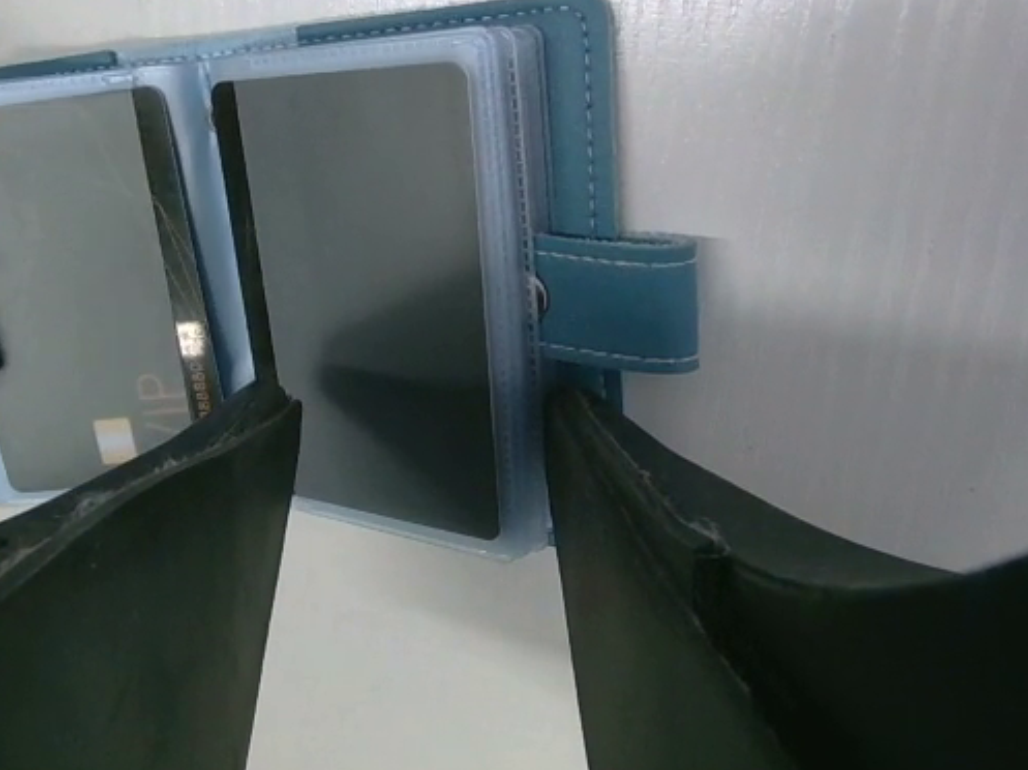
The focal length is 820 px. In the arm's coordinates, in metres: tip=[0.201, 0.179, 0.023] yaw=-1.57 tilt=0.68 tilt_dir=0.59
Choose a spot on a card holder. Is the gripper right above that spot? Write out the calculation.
Card holder: pixel (387, 205)
Going straight down, the gripper lands at: (417, 399)
Error right in the image ≈ -0.005 m
Error up in the image ≈ 0.036 m
Image right, in the arm's axes = (cos(yaw), sin(yaw)) = (cos(-1.57), sin(-1.57)) = (0.001, -1.000)
Image up, in the arm's axes = (-sin(yaw), cos(yaw)) = (1.000, 0.001)
Move = error right * image right + error up * image up = -0.005 * (0.001, -1.000) + 0.036 * (1.000, 0.001) = (0.036, 0.005) m
New position = tip + move = (0.201, 0.179) + (0.036, 0.005) = (0.237, 0.184) m
Length of the move = sqrt(0.036^2 + 0.005^2) = 0.036 m
Lined up (within 0.02 m)? 0.036 >= 0.02, so no
